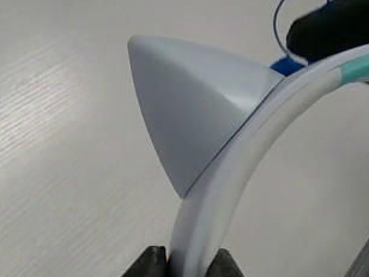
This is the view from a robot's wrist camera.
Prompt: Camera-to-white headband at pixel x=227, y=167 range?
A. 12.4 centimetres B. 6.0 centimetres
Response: A. 12.4 centimetres

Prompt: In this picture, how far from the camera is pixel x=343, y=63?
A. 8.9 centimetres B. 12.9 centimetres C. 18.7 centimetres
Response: B. 12.9 centimetres

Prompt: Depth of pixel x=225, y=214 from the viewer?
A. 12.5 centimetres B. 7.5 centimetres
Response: A. 12.5 centimetres

